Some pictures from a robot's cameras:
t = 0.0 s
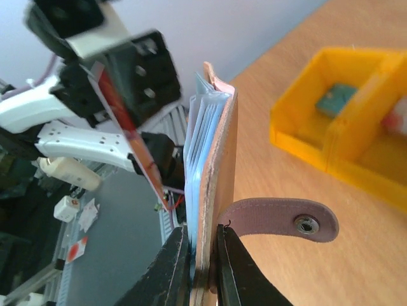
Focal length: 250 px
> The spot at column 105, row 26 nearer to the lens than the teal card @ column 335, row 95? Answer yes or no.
yes
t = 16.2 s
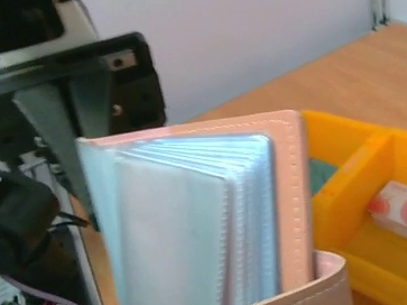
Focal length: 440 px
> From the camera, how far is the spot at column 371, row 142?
The spot at column 371, row 142 is at a depth of 18.4 inches.
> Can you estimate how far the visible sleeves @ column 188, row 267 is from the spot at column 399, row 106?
The distance from the spot at column 399, row 106 to the visible sleeves @ column 188, row 267 is 23.5 inches.
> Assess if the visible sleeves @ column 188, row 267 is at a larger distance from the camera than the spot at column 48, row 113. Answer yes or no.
no
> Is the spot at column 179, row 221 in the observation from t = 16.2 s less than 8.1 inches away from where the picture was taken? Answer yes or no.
yes
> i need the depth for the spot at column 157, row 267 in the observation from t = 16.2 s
The distance from the camera to the spot at column 157, row 267 in the observation from t = 16.2 s comes out to 5.8 inches.
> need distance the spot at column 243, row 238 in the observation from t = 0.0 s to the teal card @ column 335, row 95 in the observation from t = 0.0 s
The straight-line distance between the spot at column 243, row 238 in the observation from t = 0.0 s and the teal card @ column 335, row 95 in the observation from t = 0.0 s is 11.1 inches.
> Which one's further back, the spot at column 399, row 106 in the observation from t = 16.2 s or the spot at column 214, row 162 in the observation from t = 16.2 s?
Comparing how far the spot at column 399, row 106 in the observation from t = 16.2 s and the spot at column 214, row 162 in the observation from t = 16.2 s are from the camera, the farther is the spot at column 399, row 106 in the observation from t = 16.2 s.
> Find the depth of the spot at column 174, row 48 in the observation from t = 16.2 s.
The spot at column 174, row 48 in the observation from t = 16.2 s appears at a camera distance of 31.6 inches.
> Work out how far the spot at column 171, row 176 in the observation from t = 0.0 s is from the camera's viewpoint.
As far as I can tell, the spot at column 171, row 176 in the observation from t = 0.0 s is 20.1 inches from the camera.
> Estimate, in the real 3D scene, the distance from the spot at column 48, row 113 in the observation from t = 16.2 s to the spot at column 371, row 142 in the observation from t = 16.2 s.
The real-world distance between the spot at column 48, row 113 in the observation from t = 16.2 s and the spot at column 371, row 142 in the observation from t = 16.2 s is approximately 14.0 inches.
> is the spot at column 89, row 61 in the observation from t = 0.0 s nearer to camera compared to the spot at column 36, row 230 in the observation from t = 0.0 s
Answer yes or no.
yes
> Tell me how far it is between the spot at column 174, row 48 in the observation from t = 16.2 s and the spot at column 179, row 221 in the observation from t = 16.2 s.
The spot at column 174, row 48 in the observation from t = 16.2 s and the spot at column 179, row 221 in the observation from t = 16.2 s are 27.4 inches apart.
